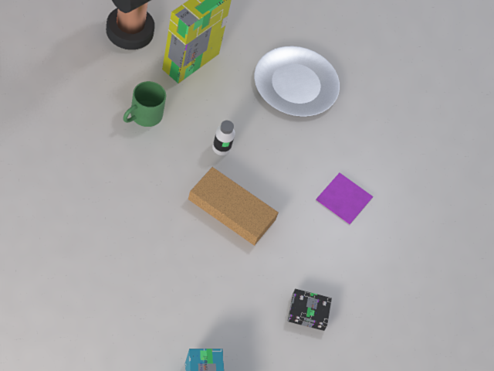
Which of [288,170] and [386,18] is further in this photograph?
[386,18]

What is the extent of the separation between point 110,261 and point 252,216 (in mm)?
332

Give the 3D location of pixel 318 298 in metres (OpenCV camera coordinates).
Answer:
(0.155, 0.246, 2.375)

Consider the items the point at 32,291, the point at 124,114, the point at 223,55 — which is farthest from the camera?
the point at 223,55

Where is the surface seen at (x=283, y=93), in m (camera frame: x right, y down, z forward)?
(0.090, -0.227, 2.685)

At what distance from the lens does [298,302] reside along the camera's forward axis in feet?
7.751

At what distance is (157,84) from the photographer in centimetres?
254.7

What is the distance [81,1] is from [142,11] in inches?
8.40

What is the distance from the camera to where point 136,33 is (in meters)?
2.667

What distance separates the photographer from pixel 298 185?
8.381 feet

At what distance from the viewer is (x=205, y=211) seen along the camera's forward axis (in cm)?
247.4

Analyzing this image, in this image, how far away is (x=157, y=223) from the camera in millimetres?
2440

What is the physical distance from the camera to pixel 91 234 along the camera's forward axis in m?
2.398

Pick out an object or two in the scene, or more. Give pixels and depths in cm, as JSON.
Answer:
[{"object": "tile", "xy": [344, 198], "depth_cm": 255.1}, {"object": "box", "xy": [194, 36], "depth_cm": 253.1}]

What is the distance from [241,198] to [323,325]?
0.344 metres

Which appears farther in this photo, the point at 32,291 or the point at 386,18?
the point at 386,18

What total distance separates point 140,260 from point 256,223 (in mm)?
270

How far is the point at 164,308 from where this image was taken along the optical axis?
2334 millimetres
